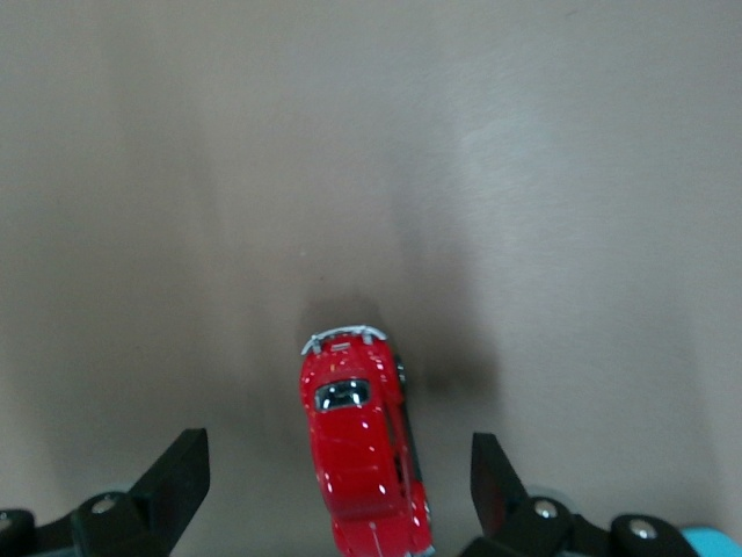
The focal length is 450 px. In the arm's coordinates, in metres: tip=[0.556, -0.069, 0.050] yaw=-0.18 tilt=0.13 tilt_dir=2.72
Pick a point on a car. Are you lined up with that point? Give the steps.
Car: pixel (354, 382)
Where the gripper would land: (348, 433)
Gap right in the image ≈ 0.002 m
Gap up in the image ≈ 0.018 m
Image right, in the arm's axes = (cos(yaw), sin(yaw)) = (cos(-0.18), sin(-0.18)) = (0.984, -0.179)
Image up, in the arm's axes = (-sin(yaw), cos(yaw)) = (0.179, 0.984)
Move = gap right · image right + gap up · image up = 0.002 · (0.984, -0.179) + 0.018 · (0.179, 0.984) = (0.005, 0.017) m
Target = tip + move = (0.556, -0.069) + (0.005, 0.017) = (0.561, -0.052) m
Distance to move = √(0.005² + 0.017²) = 0.018 m
Lined up (within 0.02 m)? 0.018 < 0.02, so yes
